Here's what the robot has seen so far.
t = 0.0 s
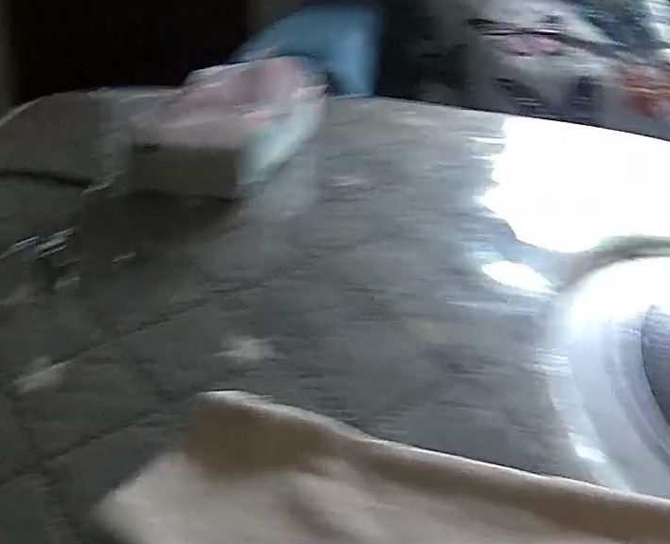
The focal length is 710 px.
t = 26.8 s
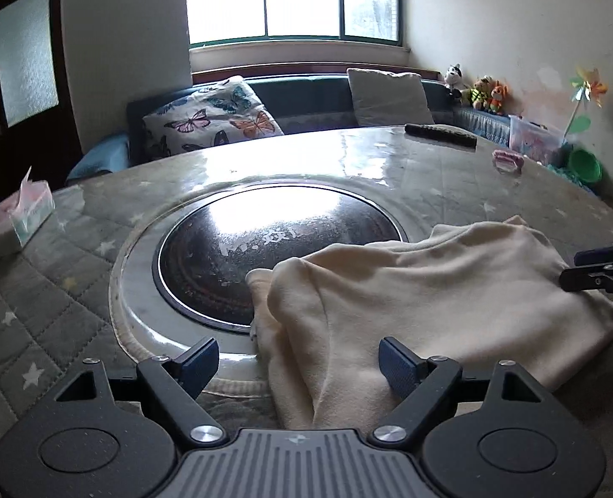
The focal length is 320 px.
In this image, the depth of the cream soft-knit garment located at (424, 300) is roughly 7 inches.
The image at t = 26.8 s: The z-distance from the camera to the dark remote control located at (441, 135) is 24 inches.
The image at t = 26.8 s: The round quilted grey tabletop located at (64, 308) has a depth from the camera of 8 inches.
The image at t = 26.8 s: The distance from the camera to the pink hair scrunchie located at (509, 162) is 20 inches.
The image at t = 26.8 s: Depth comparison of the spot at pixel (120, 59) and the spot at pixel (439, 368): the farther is the spot at pixel (120, 59).
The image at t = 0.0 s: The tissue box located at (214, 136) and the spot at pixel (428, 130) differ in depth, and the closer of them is the tissue box located at (214, 136).
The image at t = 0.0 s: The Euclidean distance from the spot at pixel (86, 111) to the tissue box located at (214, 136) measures 9 inches.
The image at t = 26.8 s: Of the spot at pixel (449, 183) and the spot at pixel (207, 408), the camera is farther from the spot at pixel (449, 183).
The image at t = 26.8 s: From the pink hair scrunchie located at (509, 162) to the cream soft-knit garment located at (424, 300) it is 19 inches.
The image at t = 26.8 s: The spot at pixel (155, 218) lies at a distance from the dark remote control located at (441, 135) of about 23 inches.
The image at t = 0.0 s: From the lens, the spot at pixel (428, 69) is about 62 inches away.
